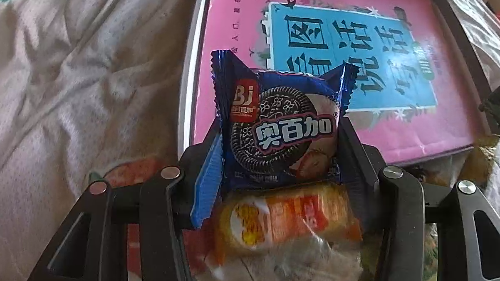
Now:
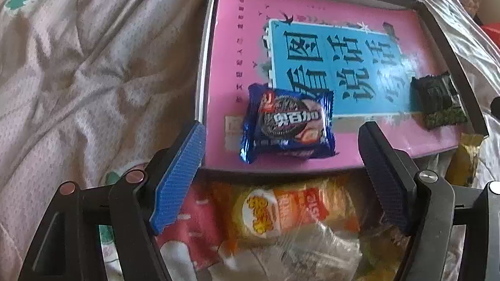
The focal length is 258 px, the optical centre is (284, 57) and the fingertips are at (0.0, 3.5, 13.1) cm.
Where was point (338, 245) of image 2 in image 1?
[336, 261]
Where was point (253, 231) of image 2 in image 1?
[242, 242]
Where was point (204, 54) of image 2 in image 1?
[194, 41]
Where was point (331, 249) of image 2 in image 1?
[327, 265]
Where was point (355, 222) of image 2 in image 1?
[357, 232]
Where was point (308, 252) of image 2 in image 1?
[302, 269]
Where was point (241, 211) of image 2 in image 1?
[229, 221]
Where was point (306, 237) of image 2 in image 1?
[301, 250]
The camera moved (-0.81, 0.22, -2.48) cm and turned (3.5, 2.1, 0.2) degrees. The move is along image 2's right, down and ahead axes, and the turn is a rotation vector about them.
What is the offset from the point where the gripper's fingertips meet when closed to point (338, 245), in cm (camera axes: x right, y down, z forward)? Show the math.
In image 1: (336, 261)
Lens distortion: too large to triangulate
Estimated depth ≈ 12.8 cm
Right of the camera ≈ 3.4 cm
Down from the camera ≈ 11.9 cm
Offset = (right, down, depth) − fingertips = (3.4, 11.9, 12.8) − (0.0, 3.5, 13.1) = (3.4, 8.4, -0.3) cm
Between the fingers? no
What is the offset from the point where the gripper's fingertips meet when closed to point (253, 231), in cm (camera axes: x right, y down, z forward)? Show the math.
In image 1: (242, 242)
Lens distortion: too large to triangulate
Estimated depth ≈ 13.4 cm
Right of the camera ≈ -2.0 cm
Down from the camera ≈ 10.9 cm
Offset = (right, down, depth) − fingertips = (-2.0, 10.9, 13.4) − (0.0, 3.5, 13.1) = (-2.0, 7.4, 0.3) cm
Between the fingers? no
